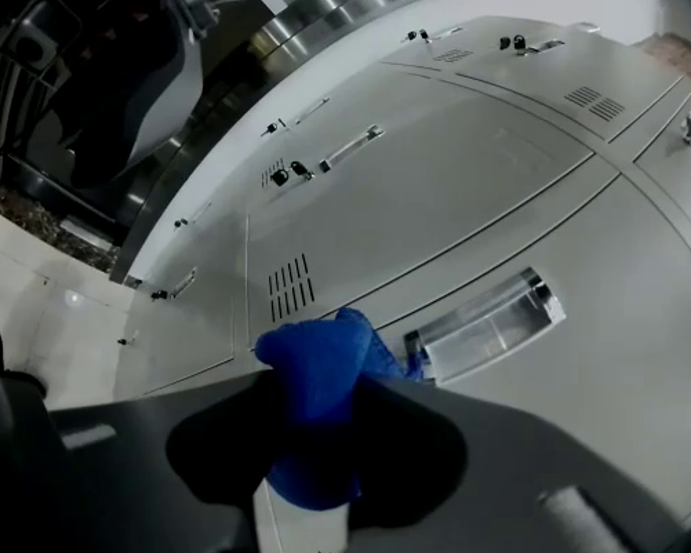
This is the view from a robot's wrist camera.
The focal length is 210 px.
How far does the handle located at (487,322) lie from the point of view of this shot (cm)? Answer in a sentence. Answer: The estimated depth of the handle located at (487,322) from the camera is 12.8 centimeters.
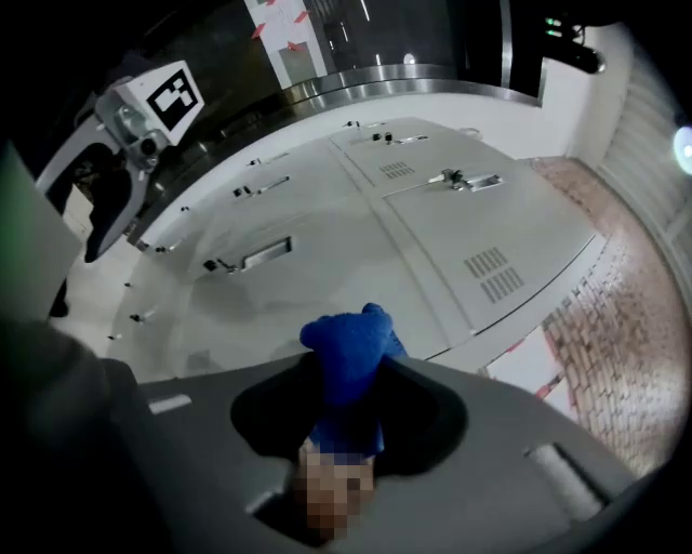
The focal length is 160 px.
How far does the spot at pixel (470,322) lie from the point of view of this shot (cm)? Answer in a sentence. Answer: The estimated depth of the spot at pixel (470,322) from the camera is 14.4 centimeters.
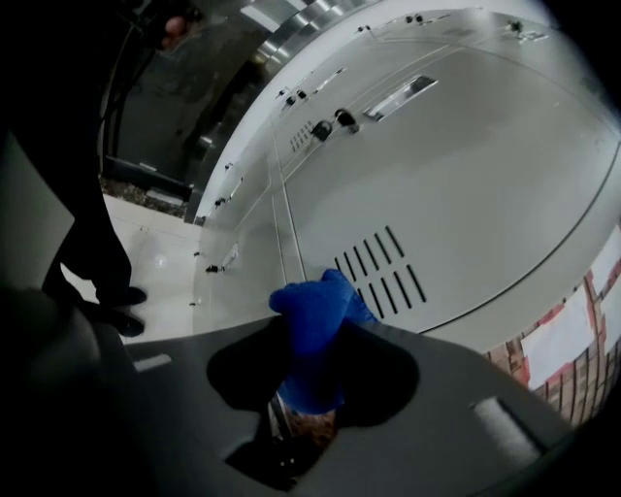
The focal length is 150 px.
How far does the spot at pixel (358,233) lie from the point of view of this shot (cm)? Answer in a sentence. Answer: The estimated depth of the spot at pixel (358,233) from the camera is 12.9 centimeters.
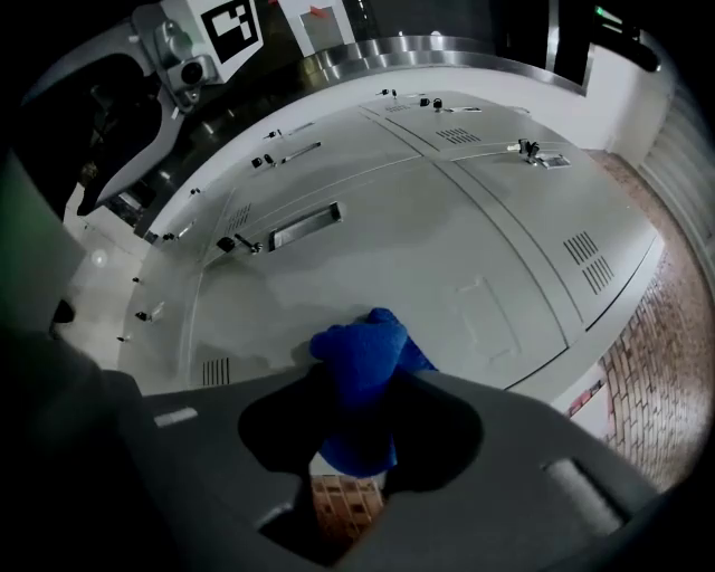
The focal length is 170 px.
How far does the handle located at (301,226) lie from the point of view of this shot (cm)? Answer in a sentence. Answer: The estimated depth of the handle located at (301,226) from the camera is 20.6 centimeters.
